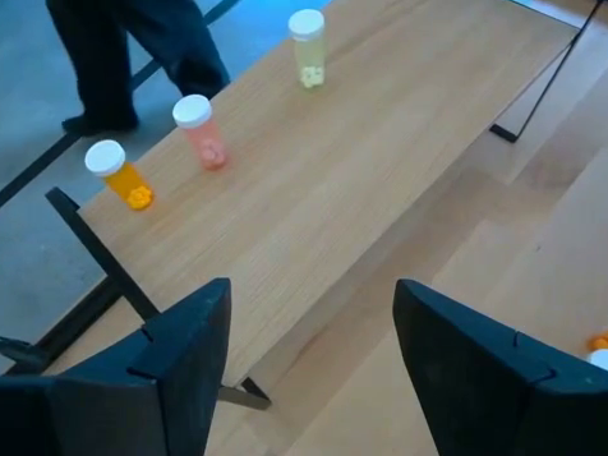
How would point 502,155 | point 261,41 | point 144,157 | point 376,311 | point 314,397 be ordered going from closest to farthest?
1. point 144,157
2. point 314,397
3. point 376,311
4. point 502,155
5. point 261,41

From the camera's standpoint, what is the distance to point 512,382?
6.3 cm

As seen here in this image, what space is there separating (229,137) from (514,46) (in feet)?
0.826

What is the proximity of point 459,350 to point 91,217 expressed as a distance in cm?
32.0

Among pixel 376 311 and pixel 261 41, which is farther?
pixel 261 41

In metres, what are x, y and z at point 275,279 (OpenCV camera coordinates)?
(-0.021, 0.036, 0.290)

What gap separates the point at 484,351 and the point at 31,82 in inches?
89.53

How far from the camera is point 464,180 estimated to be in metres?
0.477

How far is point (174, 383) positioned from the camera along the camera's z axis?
68 mm

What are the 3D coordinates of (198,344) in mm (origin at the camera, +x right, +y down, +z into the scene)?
(-21, 23, 80)

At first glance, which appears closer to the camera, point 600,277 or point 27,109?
point 600,277

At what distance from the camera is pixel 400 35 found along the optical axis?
380mm

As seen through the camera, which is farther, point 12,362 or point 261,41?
point 261,41

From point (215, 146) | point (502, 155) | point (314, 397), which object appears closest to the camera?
point (215, 146)

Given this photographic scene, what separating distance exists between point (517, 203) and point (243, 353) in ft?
1.134

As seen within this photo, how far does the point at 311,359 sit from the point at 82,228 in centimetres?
24.4

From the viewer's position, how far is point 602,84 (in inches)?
20.22

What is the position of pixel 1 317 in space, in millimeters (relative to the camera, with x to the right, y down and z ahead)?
(-1026, 304, 1314)

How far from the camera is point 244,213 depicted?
0.314m

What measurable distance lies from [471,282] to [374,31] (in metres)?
0.260

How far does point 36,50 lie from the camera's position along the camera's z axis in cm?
190.3

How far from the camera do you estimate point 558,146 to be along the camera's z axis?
484 mm

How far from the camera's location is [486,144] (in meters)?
0.494
